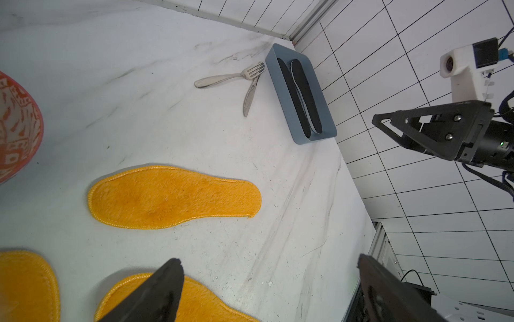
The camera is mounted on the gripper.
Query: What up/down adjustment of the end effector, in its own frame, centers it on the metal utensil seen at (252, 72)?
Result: 0.072m up
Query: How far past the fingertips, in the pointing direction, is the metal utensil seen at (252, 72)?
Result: 0.429m
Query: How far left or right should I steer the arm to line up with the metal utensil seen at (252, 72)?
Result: 0.031m left
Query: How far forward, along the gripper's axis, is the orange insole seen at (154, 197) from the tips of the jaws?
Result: 0.132m
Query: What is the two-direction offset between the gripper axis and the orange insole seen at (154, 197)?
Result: 0.148m left, 0.060m down
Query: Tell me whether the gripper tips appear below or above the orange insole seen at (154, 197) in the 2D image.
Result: below
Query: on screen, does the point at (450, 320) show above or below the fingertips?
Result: below
